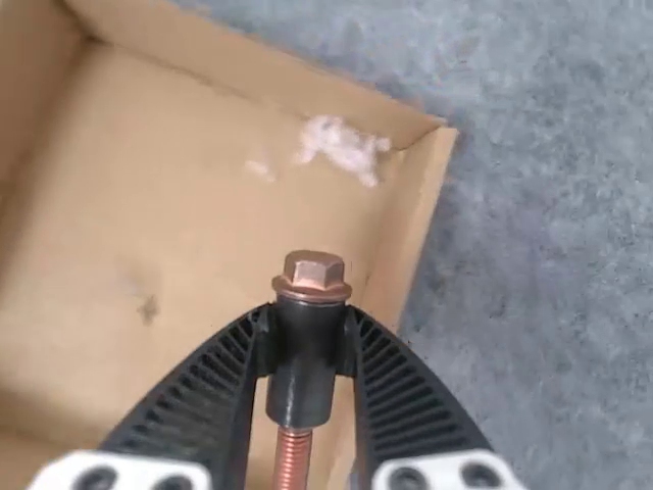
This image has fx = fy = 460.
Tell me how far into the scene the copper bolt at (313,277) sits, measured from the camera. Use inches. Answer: 4.7in
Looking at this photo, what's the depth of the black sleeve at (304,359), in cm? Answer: 12.0cm
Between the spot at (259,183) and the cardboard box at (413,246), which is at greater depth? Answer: the spot at (259,183)
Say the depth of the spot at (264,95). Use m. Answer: 0.240m
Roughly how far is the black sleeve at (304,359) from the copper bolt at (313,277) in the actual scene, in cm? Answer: 2.2cm
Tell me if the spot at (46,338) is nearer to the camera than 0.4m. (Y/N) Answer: Y
